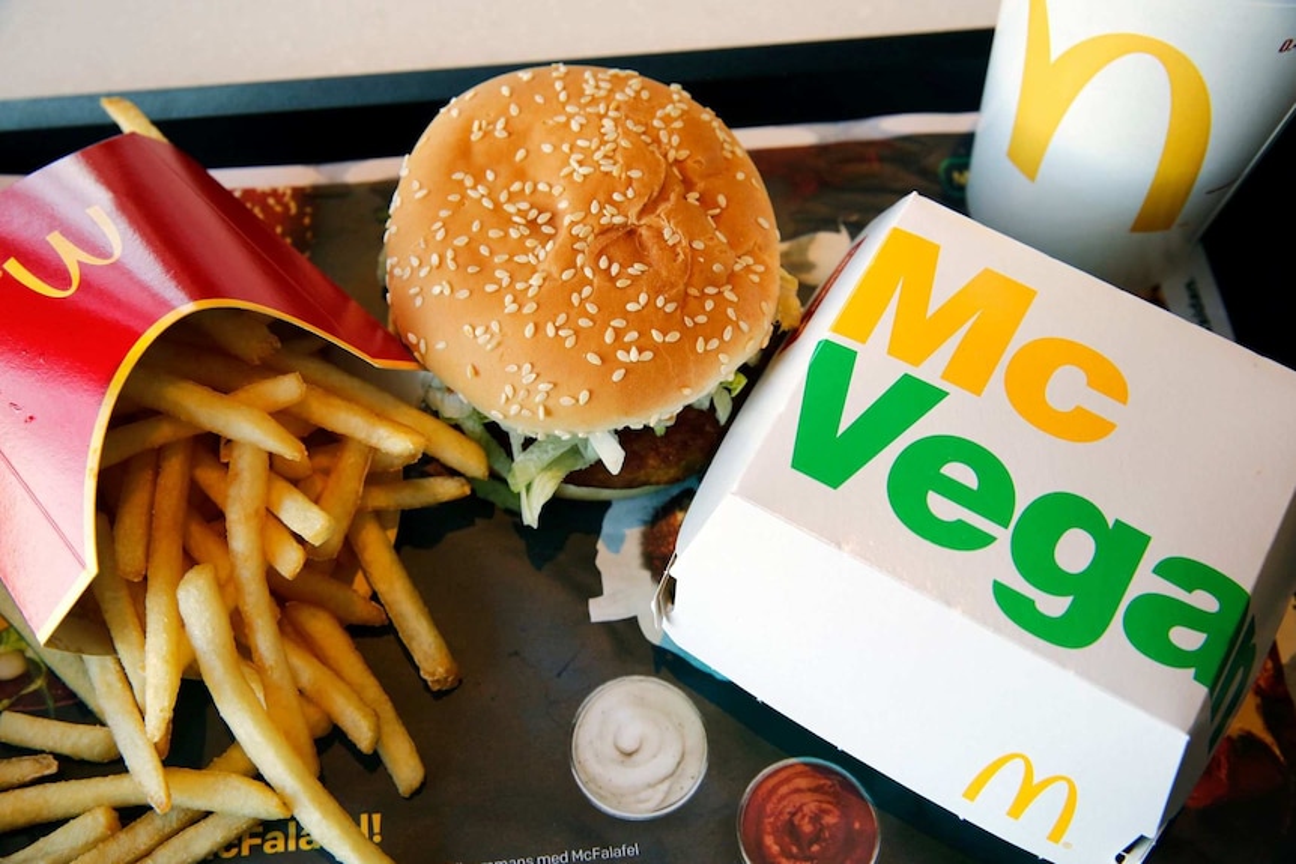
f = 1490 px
How long is the french fry near (259,592) from one end to the other, in centimetres? Round it.

It's about 8 centimeters long.

I'd like to know the width of the burger. Report lengths in centimetres. Round it.

I'd estimate 10 centimeters.

At what distance from the camera does the burger appear, in centimetres? Round it.

Looks like 37 centimeters.

What distance is the burger patty from the camera at, in centimetres? Round it.

40 centimeters from the camera.

